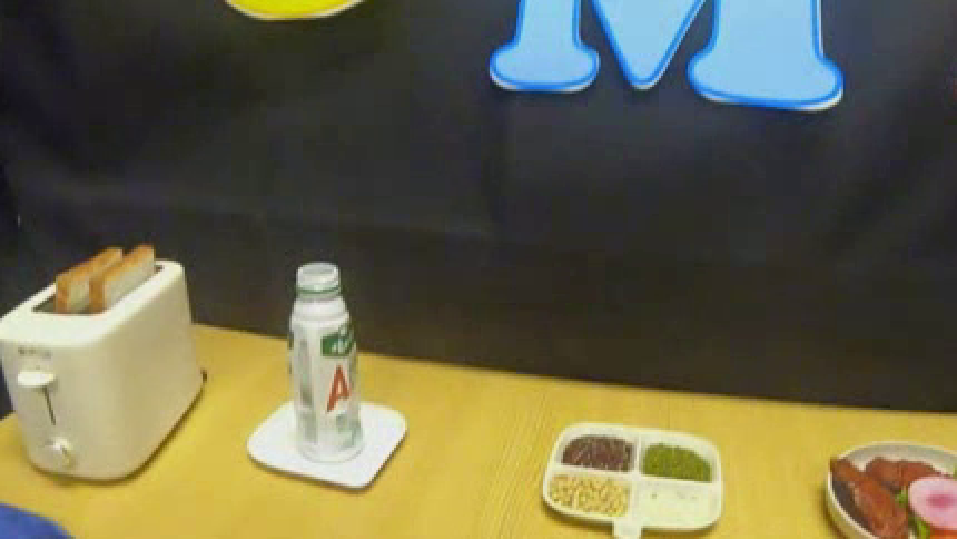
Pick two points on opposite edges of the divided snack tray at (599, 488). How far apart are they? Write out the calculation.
Physical size ≈ 16.0 cm
Edge pixels: (545, 473), (721, 499)
Size in the image = √((721 − 545)² + (499 − 473)²) = 178 px
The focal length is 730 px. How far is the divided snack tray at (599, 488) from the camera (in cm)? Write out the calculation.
Distance from the camera = focal length × physical size / size in the image = 730 × 16.0 / 178 = 65.6 cm
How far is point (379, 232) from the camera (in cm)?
82.7
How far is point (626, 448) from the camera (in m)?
0.687
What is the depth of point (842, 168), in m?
0.683
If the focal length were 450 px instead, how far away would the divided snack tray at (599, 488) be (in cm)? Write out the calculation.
Distance from the camera = focal length × physical size / size in the image = 450 × 16.0 / 178 = 40.4 cm
